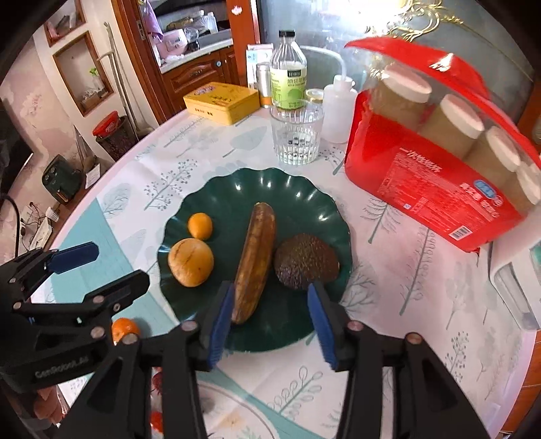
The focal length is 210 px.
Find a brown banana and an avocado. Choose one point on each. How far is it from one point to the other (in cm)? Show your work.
Brown banana: pixel (254, 260), depth ≈ 20.1 cm
Avocado: pixel (306, 262), depth ≈ 19.4 cm
Gap in the image plane ≈ 5.0 cm
Depth gap = 20.1 - 19.4 = 0.7 cm
Straight-line distance = sqrt(gap in the image plane^2 + depth gap^2) = sqrt(5.0^2 + 0.7^2) = 5.0 cm
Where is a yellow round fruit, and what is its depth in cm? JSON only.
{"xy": [191, 262], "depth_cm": 20.7}
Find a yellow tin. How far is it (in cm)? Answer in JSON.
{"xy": [221, 101], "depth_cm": 37.0}
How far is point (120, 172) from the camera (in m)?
0.368
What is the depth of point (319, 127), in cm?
27.2
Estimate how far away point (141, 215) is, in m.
0.303
